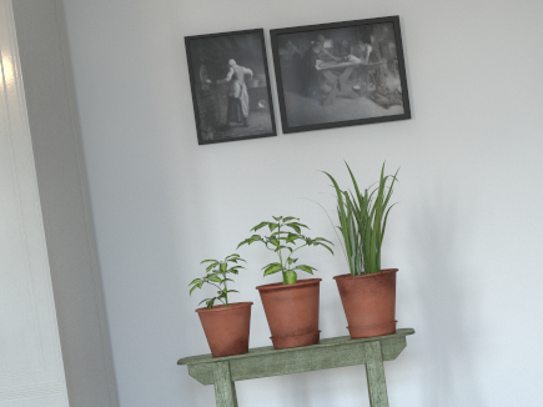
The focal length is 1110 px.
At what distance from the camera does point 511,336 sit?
3.55 meters

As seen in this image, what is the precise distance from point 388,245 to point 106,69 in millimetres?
1052

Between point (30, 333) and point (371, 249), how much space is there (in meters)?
0.93

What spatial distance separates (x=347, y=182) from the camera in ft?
11.7

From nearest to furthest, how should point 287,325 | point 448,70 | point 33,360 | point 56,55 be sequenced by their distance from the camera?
point 33,360 < point 287,325 < point 56,55 < point 448,70

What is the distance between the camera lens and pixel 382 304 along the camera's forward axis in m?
3.05

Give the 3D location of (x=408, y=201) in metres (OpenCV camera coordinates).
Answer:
(0.44, -0.01, 3.57)

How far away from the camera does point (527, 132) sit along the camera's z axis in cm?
356

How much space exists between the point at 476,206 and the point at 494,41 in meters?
0.54

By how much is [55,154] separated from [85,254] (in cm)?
35

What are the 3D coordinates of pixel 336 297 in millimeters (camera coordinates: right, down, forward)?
(210, 305, 3575)

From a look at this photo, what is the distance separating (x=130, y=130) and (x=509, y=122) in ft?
3.99

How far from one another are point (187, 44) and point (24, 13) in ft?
2.24

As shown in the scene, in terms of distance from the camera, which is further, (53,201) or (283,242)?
(283,242)

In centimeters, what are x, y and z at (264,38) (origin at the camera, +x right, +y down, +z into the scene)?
(-2, -52, 358)

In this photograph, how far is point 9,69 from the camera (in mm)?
2873

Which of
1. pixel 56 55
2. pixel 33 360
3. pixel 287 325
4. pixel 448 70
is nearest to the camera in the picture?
pixel 33 360

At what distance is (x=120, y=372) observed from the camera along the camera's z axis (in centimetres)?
359

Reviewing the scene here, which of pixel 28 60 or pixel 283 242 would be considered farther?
pixel 283 242

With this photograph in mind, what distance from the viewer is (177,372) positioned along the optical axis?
11.8 feet

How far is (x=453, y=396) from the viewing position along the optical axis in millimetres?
3556

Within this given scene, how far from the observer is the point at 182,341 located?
11.8 ft

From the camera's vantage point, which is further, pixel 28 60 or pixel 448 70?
pixel 448 70
